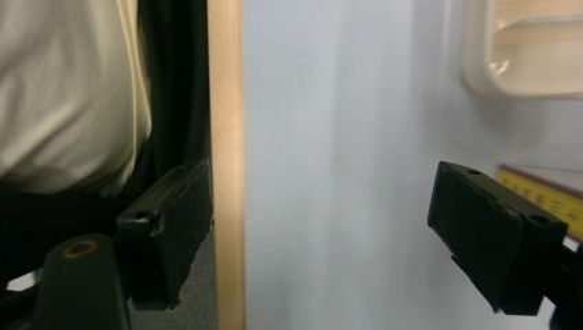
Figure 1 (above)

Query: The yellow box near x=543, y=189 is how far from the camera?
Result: Looks like 6.5in.
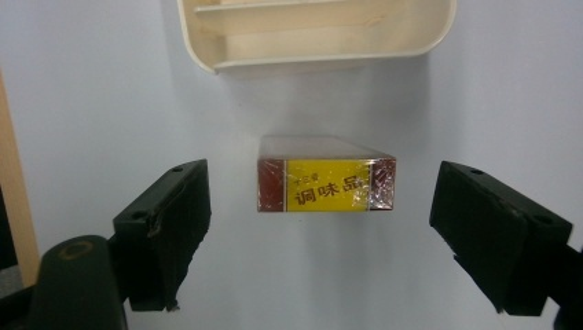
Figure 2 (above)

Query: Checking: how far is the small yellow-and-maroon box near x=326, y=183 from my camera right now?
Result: It's 4.9in away.
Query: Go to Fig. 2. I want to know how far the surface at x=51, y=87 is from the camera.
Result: It's about 8.8in away.
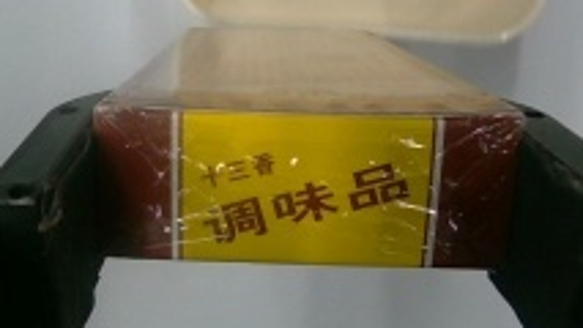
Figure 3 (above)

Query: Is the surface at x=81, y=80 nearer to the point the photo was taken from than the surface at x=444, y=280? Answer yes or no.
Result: yes
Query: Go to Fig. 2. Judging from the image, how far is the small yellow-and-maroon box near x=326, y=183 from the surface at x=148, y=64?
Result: Somewhere around 7.1in.
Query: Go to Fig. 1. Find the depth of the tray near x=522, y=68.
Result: 7.7in or so.
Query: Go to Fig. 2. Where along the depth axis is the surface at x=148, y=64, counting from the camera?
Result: The surface at x=148, y=64 sits about 8.9in away.
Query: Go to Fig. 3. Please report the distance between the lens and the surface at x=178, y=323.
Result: Depth: 13.2in.
